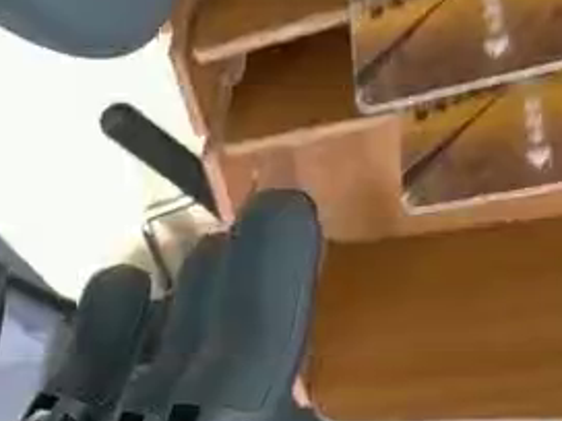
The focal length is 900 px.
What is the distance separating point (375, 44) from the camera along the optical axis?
189 millimetres

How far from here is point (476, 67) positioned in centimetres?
18.0

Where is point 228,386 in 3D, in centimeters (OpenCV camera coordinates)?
(-0.8, 2.6, 12.9)

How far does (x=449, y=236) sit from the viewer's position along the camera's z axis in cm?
27.4

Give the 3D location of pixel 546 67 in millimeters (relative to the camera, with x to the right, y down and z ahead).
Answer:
(48, -26, 176)

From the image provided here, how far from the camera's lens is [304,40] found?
229 mm

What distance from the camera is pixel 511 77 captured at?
17.5cm

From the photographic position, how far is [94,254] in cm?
44.1

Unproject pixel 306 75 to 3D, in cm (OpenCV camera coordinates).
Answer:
(0.5, -3.2, 22.2)

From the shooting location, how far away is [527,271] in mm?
258

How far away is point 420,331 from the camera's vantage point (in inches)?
10.06

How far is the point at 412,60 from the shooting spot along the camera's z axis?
0.18 m
